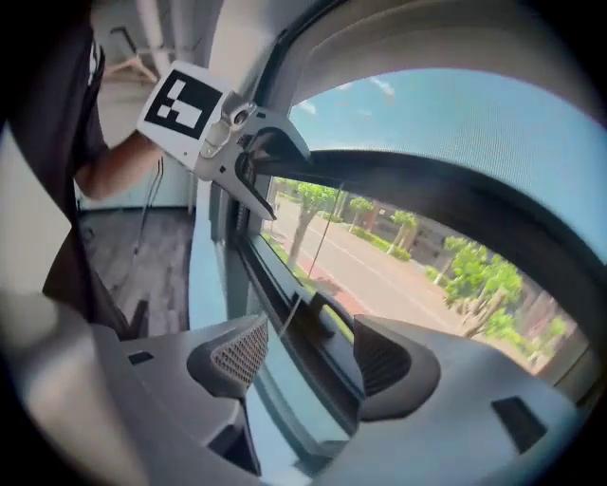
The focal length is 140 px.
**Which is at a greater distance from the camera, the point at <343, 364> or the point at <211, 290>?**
point at <211, 290>

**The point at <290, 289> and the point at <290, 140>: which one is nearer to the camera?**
point at <290, 140>

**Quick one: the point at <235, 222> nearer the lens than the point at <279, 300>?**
no

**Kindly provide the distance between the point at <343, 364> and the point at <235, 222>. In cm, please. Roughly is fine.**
49

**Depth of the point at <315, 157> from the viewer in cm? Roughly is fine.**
16

